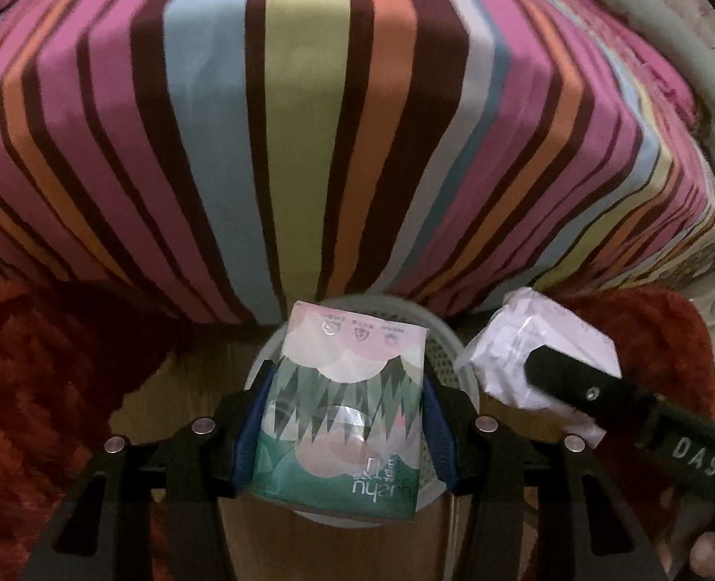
Query: Estimate depth: the green tissue pack @ (345,408).
(A) 0.180 m (B) 0.088 m
Result: (B)
Query: closer to camera: the striped bedspread @ (293,114) or the pale trash bin @ (446,353)?
(A) the pale trash bin (B) the striped bedspread
Result: (B)
Query: distance from camera to the surface at (525,171)?
(A) 0.095 m (B) 0.150 m (C) 0.061 m
Result: (B)
Query: What's the distance from my viewpoint to the surface at (194,284)?
(A) 0.219 m (B) 0.435 m
Result: (A)
Query: Quick sanity check: the surface at (300,190) more than 0.09 m out from the camera?
(A) Yes (B) No
Result: (A)
